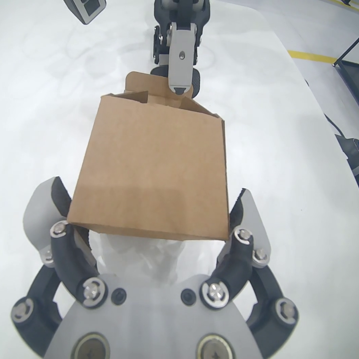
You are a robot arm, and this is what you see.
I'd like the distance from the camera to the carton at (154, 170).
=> roughly 0.089 metres
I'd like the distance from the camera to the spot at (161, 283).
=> roughly 0.140 metres
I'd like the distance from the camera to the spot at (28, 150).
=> roughly 0.150 metres
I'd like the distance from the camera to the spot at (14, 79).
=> roughly 0.173 metres
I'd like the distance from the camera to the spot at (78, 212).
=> roughly 0.074 metres
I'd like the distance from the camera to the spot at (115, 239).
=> roughly 0.144 metres
